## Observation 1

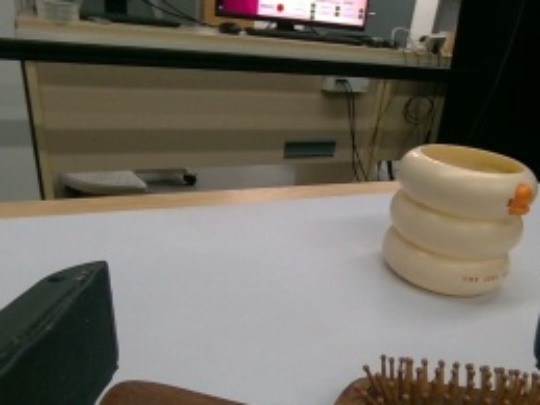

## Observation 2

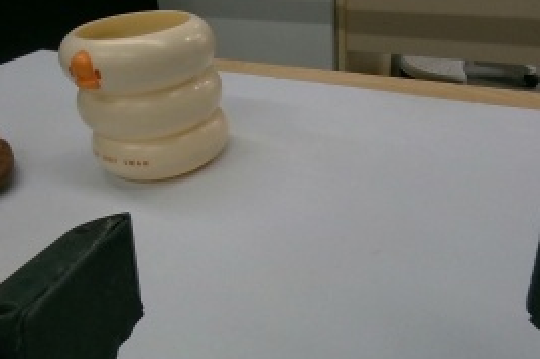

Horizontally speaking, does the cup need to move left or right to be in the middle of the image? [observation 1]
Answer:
left
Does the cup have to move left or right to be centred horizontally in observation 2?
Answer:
right
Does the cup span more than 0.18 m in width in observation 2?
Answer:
no
